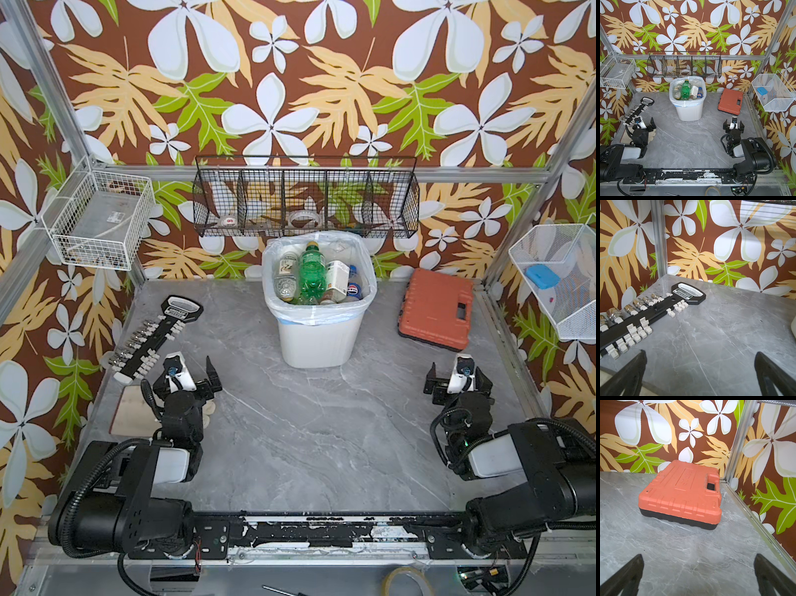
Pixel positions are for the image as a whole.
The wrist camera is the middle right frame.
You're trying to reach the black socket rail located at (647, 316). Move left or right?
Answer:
Left
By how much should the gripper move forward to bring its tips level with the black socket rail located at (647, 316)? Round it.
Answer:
Roughly 6 in
